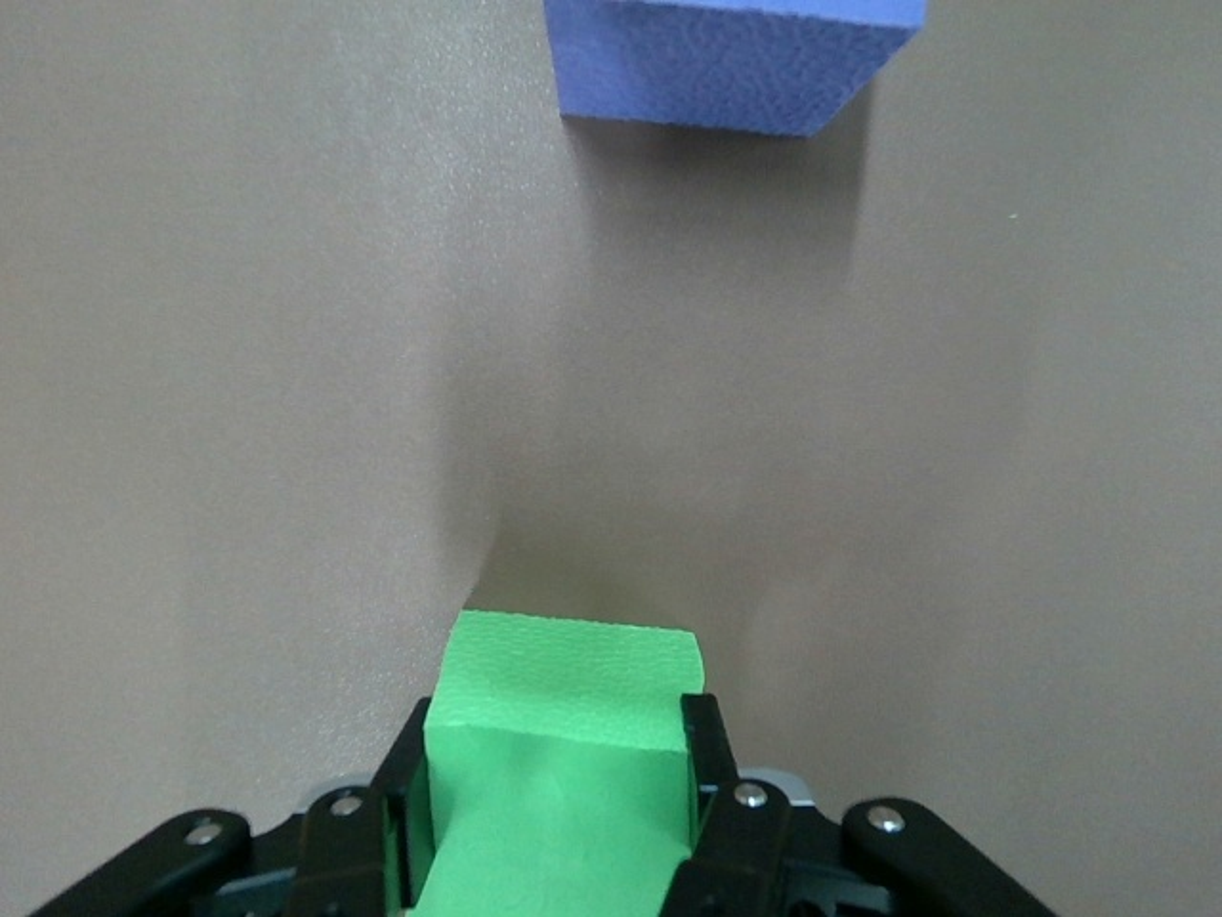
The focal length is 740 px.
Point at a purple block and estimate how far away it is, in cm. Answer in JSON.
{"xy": [739, 65], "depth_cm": 13.4}
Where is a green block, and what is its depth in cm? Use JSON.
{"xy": [554, 726], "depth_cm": 12.9}
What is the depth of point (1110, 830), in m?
0.203
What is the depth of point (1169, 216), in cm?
17.7
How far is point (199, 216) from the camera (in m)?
0.171
